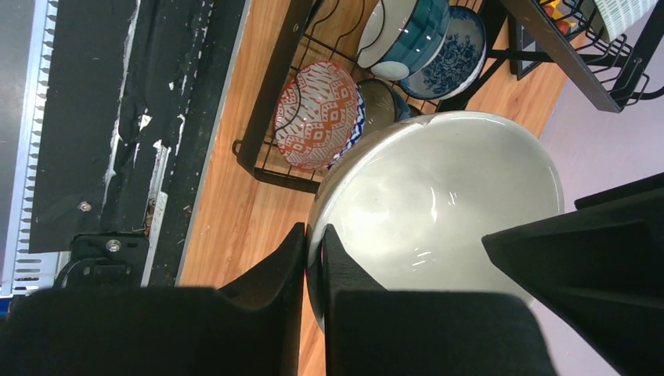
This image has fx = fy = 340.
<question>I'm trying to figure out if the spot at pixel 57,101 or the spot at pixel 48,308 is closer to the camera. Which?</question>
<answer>the spot at pixel 48,308</answer>
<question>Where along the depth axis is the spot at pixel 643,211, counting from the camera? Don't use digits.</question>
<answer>eight centimetres</answer>
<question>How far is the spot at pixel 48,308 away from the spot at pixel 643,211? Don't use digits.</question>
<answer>twelve centimetres</answer>
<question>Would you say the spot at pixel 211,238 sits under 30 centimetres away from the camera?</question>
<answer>nope</answer>
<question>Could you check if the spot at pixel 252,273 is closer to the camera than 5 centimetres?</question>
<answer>nope</answer>
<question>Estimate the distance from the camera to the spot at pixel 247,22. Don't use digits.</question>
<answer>thirty-six centimetres</answer>
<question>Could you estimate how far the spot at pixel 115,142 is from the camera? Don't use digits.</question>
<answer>thirty-three centimetres</answer>
